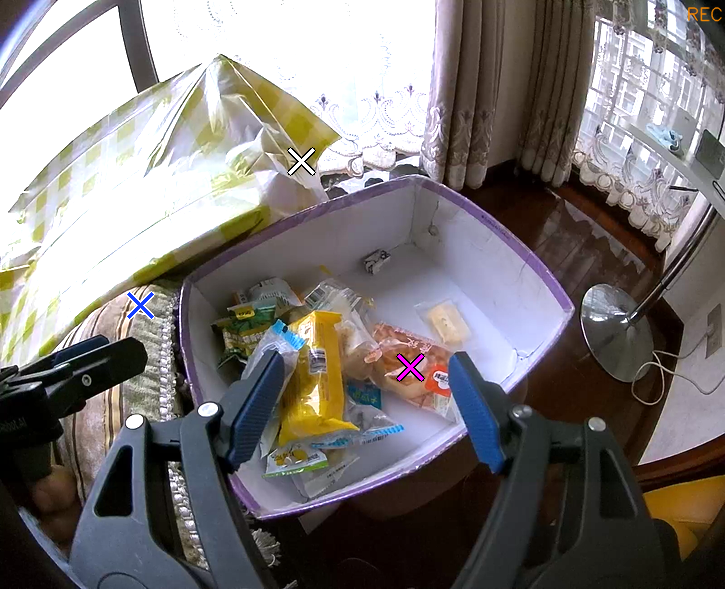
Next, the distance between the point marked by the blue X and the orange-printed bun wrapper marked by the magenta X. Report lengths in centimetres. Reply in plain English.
26 cm or so.
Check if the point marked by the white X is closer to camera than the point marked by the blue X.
No
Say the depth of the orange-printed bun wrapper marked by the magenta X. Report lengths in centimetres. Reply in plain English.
Somewhere near 24 cm.
